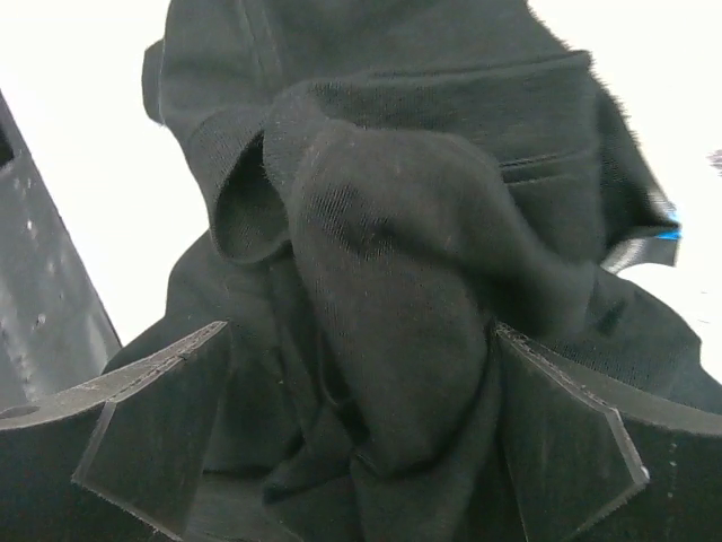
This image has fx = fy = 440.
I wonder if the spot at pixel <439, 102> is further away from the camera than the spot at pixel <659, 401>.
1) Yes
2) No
1) Yes
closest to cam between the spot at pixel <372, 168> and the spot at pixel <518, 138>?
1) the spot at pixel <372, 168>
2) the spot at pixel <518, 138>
1) the spot at pixel <372, 168>
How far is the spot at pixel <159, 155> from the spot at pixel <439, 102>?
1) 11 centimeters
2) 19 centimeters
2) 19 centimeters
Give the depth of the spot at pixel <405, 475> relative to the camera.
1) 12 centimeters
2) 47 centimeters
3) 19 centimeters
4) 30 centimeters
1) 12 centimeters
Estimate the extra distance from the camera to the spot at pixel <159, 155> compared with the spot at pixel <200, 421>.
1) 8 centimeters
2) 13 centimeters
2) 13 centimeters
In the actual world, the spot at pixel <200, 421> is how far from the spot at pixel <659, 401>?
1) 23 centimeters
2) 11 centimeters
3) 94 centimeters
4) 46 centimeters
2) 11 centimeters
